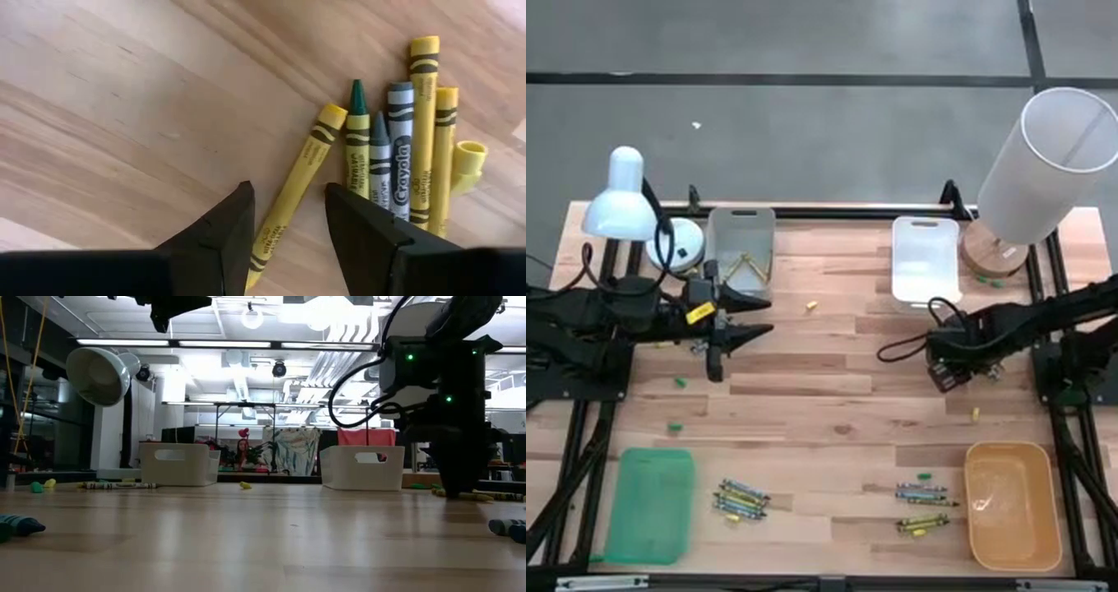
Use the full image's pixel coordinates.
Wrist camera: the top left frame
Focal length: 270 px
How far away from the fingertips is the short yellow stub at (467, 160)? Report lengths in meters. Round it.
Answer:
About 0.07 meters.
